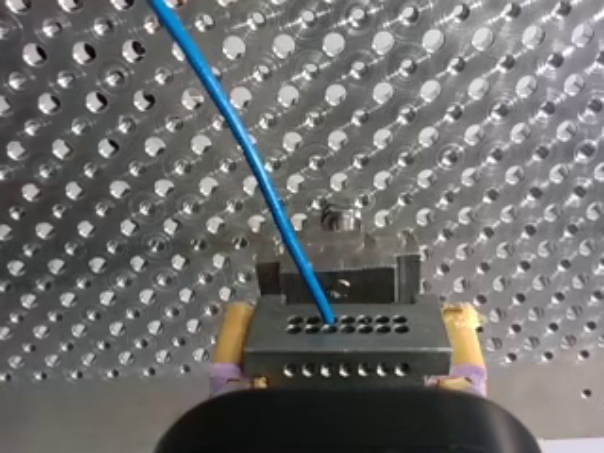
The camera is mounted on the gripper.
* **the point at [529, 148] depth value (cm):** 26
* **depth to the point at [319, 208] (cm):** 28
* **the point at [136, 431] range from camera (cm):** 36
